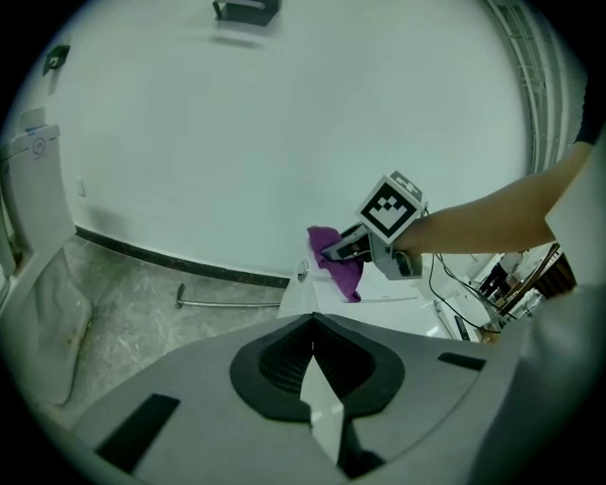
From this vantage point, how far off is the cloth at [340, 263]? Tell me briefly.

The z-distance from the camera to the cloth at [340, 263] is 27.4cm.

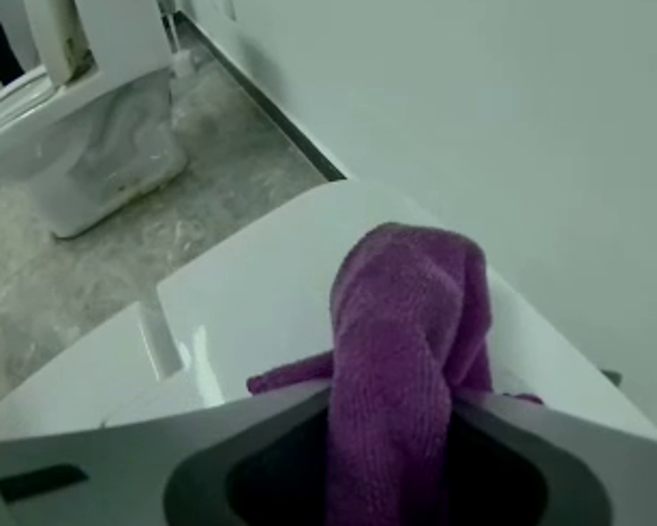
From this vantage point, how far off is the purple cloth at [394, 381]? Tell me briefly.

The z-distance from the camera to the purple cloth at [394, 381] is 8.2cm.

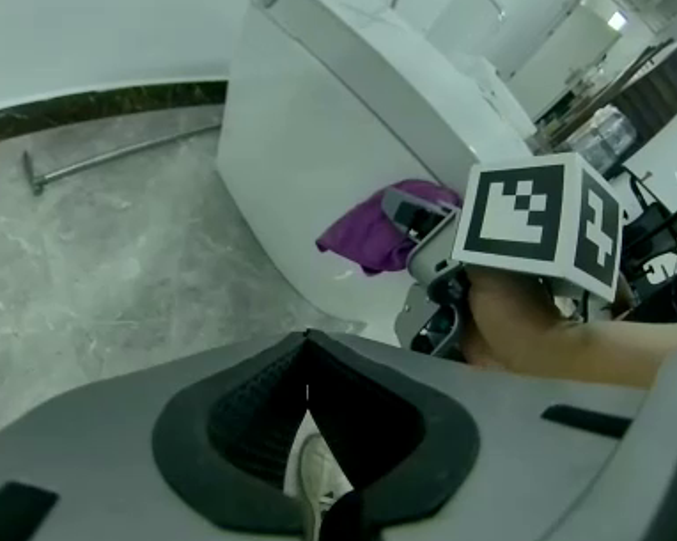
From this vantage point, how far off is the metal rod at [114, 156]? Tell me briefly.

The z-distance from the camera to the metal rod at [114, 156] is 46.3cm.

